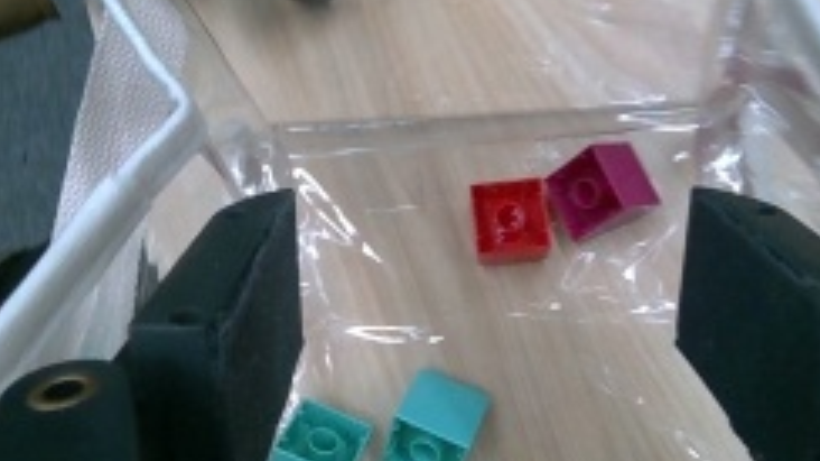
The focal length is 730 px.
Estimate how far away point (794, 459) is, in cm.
7.7
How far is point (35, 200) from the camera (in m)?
1.064
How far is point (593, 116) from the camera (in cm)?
34.5
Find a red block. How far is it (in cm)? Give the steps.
Pixel: (512, 206)
Edges: (507, 184), (515, 261)
Span in pixels = sqrt((515 - 507)^2 + (261 - 184)^2) = 77 px
Actual span ≈ 3.4 cm
Distance from the camera = focal length * actual span / span in pixels = 730 * 3.4 / 77 = 32.2 cm
